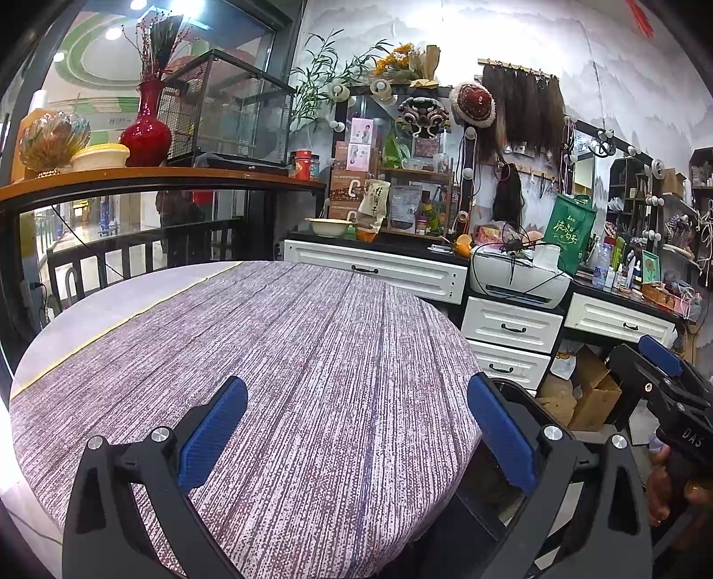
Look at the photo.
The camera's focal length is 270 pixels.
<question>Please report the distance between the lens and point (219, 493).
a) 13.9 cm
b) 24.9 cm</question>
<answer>a) 13.9 cm</answer>
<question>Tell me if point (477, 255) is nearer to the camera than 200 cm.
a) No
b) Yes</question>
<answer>b) Yes</answer>
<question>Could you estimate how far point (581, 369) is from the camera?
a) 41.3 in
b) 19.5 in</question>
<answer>a) 41.3 in</answer>
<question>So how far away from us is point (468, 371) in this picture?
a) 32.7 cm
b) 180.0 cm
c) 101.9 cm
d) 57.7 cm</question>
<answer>a) 32.7 cm</answer>
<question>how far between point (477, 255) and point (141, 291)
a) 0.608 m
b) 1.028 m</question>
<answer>b) 1.028 m</answer>
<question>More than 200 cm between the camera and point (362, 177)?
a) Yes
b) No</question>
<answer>b) No</answer>
